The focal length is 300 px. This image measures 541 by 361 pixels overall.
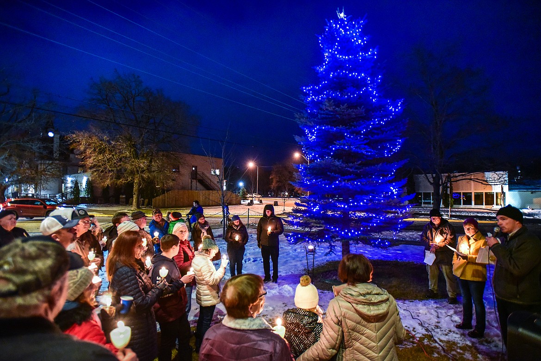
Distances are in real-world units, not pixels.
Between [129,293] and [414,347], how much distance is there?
13.7ft

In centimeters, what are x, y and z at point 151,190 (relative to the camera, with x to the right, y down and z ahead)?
(-1653, 138, 4125)

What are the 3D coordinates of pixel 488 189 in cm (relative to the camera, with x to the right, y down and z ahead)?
(3229, 141, 4409)

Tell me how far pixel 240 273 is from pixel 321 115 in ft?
15.5

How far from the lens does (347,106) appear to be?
8.06 m

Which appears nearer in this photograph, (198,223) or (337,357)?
(337,357)

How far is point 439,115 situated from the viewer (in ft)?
75.4

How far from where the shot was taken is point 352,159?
8172 mm

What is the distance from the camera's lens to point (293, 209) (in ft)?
28.4

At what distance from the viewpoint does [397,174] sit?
68.8 ft

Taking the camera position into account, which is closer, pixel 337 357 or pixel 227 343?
pixel 227 343

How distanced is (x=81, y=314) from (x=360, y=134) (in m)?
7.30

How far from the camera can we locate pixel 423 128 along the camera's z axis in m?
23.4

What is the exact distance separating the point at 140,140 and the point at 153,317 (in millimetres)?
32066

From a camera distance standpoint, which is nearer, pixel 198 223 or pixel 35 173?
pixel 198 223

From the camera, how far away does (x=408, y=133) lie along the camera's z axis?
2333 centimetres

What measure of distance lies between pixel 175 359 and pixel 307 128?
6.30 meters

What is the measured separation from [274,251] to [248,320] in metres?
5.62

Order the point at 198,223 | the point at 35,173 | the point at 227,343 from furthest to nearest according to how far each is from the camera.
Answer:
the point at 35,173 > the point at 198,223 > the point at 227,343

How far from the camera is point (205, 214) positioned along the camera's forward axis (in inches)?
1166

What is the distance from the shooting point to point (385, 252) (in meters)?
11.8

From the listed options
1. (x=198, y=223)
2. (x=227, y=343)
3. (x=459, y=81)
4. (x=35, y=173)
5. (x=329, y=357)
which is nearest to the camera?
(x=227, y=343)

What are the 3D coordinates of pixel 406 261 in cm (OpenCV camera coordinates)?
(463, 276, 1011)
